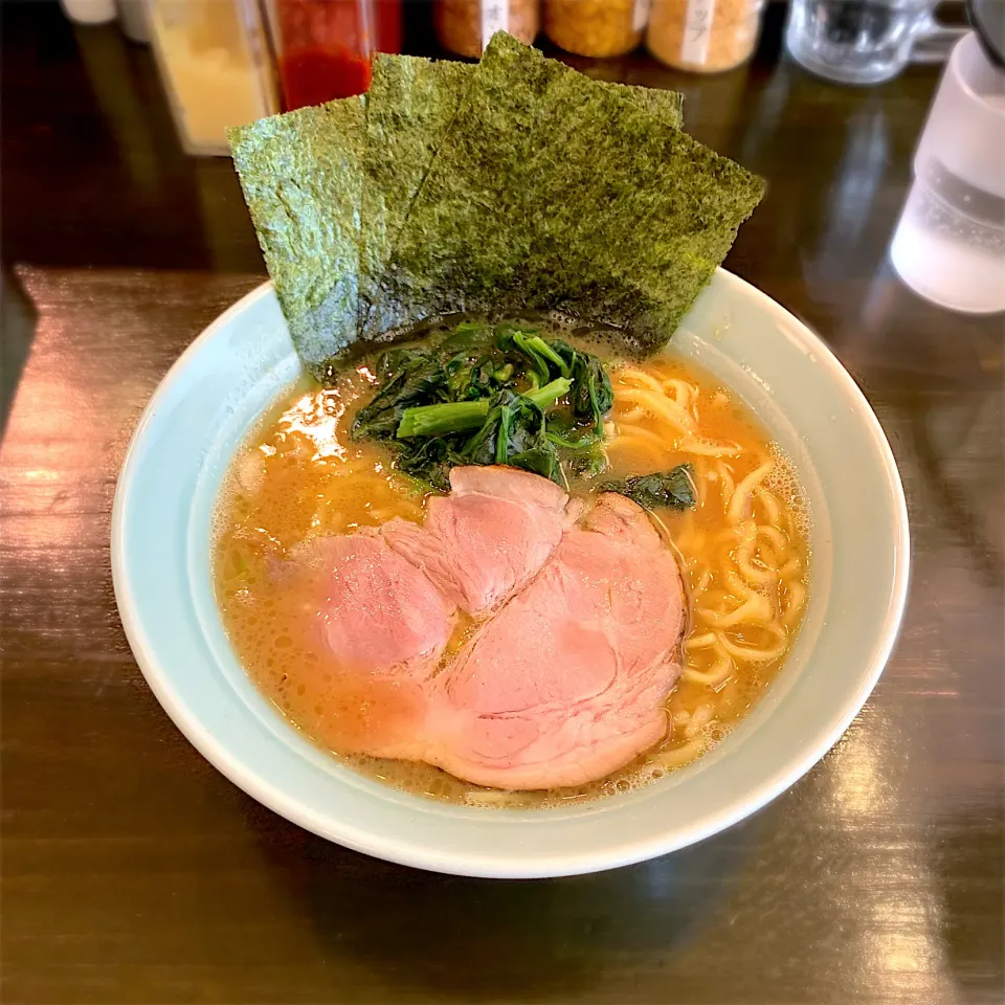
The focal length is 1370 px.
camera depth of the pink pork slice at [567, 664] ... 37.2 cm
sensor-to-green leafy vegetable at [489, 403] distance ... 41.2 cm
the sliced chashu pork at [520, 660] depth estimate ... 37.2 cm
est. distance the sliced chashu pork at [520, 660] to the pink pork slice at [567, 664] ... 1.3 cm
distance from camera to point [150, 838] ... 35.5 cm
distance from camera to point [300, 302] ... 40.4 cm
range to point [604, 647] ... 37.6 cm
